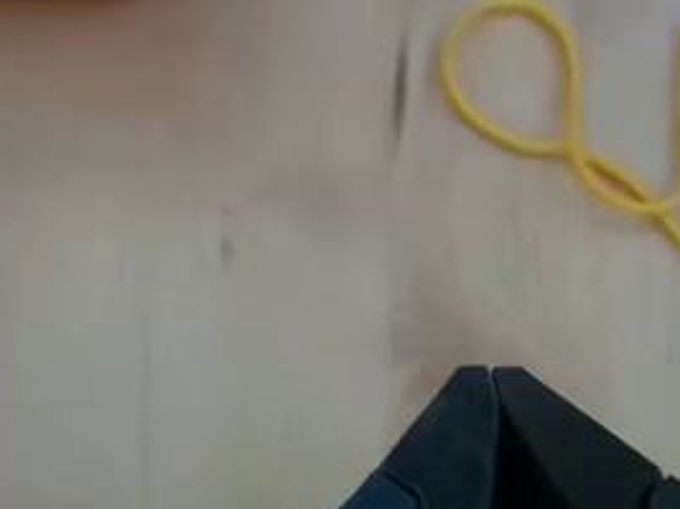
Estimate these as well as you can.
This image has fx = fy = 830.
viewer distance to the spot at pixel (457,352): 17.0 centimeters
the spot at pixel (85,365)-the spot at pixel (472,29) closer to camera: the spot at pixel (85,365)
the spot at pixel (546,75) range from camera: 19.1 centimeters
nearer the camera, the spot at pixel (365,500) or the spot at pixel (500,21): the spot at pixel (365,500)
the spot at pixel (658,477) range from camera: 7.1 centimeters
